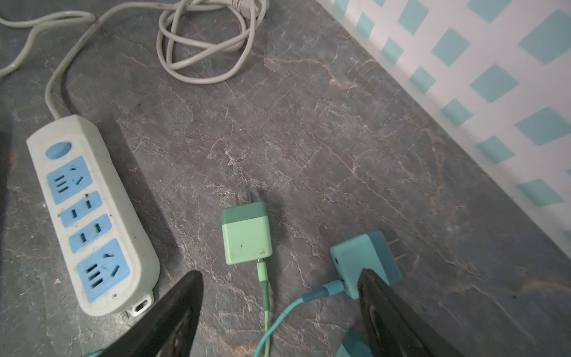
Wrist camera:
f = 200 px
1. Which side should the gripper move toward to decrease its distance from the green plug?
left
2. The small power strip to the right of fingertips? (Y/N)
N
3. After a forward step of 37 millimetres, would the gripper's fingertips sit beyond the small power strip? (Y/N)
N
